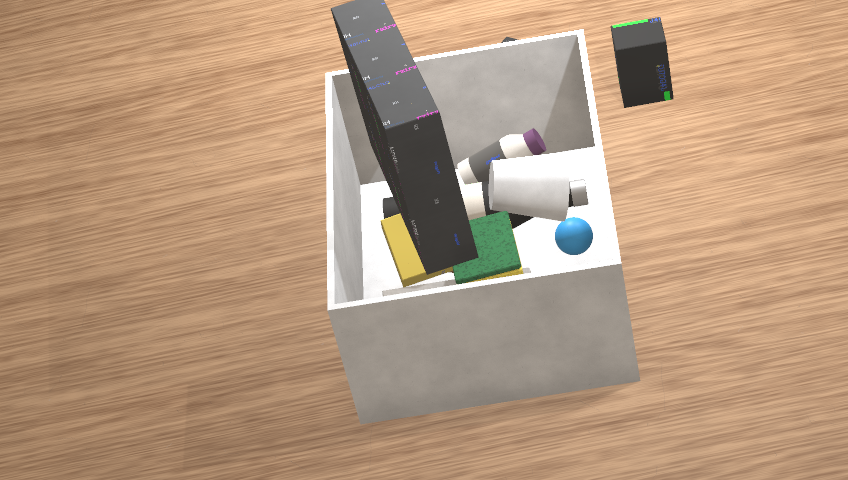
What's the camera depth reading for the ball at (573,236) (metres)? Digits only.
2.38

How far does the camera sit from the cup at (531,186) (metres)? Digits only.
2.29

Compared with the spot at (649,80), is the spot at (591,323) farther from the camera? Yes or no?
No

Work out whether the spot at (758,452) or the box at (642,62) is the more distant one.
box at (642,62)

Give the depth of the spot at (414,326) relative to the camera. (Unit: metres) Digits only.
2.19

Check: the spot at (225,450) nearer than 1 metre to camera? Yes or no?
No

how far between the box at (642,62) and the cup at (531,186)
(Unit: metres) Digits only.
0.34

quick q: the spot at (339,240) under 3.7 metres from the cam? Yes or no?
Yes

